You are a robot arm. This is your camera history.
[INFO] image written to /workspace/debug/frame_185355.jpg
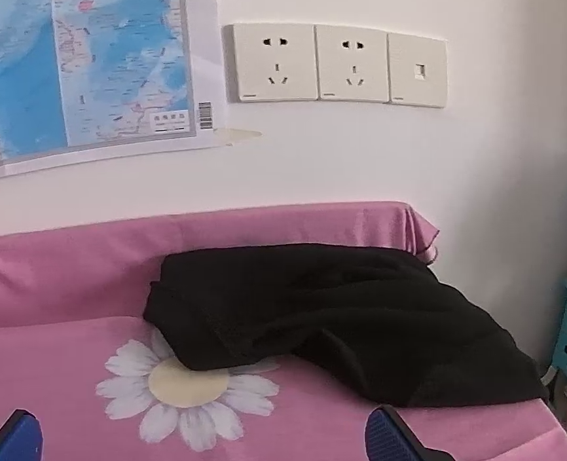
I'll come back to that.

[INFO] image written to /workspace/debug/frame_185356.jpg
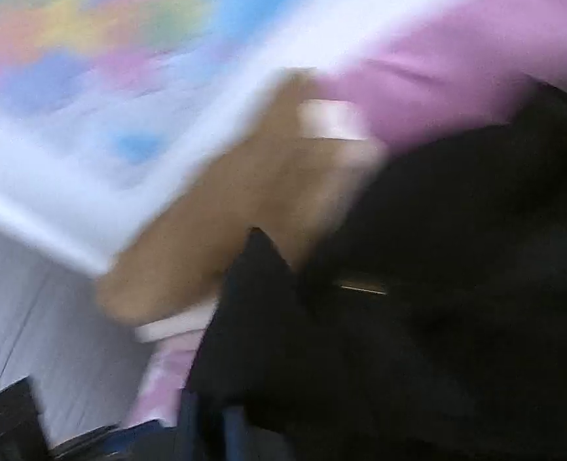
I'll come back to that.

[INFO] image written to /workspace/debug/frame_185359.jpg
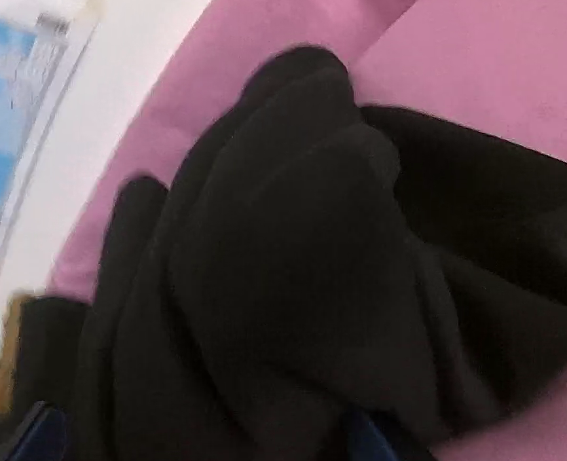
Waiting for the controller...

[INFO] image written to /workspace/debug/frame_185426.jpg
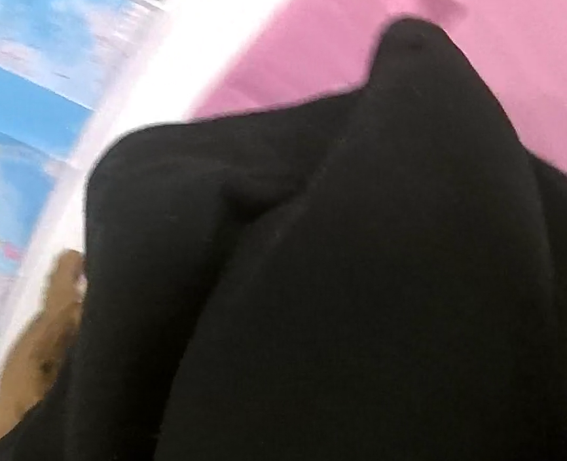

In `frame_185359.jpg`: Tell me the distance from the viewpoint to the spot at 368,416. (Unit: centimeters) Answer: Roughly 9.9 centimetres.
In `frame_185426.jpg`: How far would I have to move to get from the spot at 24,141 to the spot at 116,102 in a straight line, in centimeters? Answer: Roughly 12.6 centimetres.
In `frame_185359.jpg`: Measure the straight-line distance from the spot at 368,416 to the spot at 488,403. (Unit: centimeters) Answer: Roughly 3.6 centimetres.
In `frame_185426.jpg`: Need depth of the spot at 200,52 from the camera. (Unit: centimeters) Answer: Roughly 36.3 centimetres.
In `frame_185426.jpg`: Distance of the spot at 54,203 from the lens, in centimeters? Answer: Roughly 46.0 centimetres.
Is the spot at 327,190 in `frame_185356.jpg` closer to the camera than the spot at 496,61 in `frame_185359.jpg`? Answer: Nope.
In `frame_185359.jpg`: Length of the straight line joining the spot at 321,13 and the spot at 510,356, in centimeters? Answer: Roughly 27.2 centimetres.
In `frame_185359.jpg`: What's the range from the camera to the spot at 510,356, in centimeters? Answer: Roughly 9.5 centimetres.
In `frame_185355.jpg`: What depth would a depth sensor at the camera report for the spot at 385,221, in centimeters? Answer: Roughly 47.2 centimetres.
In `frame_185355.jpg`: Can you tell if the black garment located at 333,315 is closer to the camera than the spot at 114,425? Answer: Nope.
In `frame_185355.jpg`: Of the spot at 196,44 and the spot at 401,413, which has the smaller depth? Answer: The spot at 401,413.
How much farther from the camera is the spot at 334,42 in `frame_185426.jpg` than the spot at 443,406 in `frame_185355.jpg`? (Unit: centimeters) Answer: 8.3 centimetres.
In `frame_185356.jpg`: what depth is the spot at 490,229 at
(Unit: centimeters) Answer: Roughly 23.5 centimetres.
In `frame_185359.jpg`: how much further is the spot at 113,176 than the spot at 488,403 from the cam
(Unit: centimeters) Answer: Roughly 28.0 centimetres.
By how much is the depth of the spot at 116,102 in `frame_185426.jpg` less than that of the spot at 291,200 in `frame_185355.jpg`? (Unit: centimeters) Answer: 6.8 centimetres.
